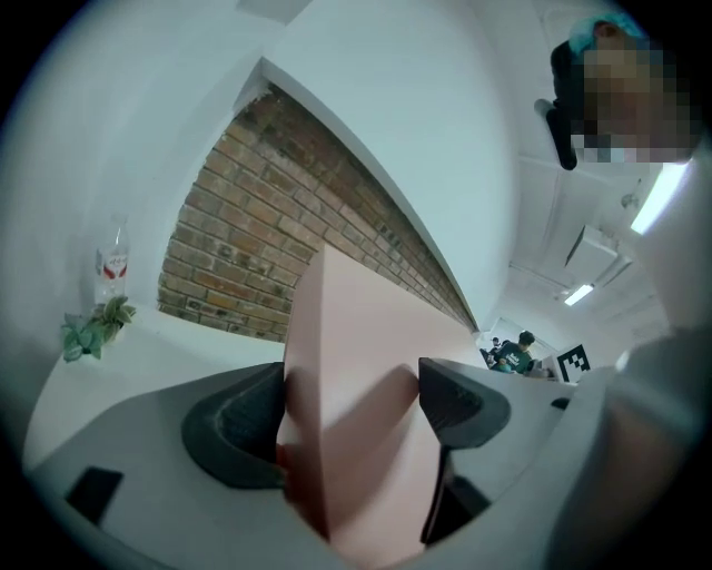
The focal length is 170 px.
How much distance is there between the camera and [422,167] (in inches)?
22.86

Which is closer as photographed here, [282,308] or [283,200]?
[283,200]

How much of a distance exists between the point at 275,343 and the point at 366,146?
684 mm

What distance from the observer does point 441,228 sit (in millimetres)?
827

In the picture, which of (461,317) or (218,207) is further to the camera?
(461,317)

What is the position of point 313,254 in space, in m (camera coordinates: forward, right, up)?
(0.667, -0.168, 0.119)

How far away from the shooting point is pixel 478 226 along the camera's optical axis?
112.4 centimetres

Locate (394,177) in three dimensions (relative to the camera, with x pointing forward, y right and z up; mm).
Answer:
(536, 142, 380)

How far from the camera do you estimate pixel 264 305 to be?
643 millimetres

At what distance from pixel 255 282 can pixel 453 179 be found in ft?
3.42

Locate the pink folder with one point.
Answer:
(356, 377)

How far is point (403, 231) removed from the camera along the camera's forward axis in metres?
0.88

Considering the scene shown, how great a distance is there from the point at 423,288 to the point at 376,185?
0.90m

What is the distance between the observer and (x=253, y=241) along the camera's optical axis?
520 mm

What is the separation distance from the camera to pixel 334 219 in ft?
2.13

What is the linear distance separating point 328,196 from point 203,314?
66.4 centimetres

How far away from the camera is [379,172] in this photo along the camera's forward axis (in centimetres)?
53.7

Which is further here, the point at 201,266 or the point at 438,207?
the point at 438,207
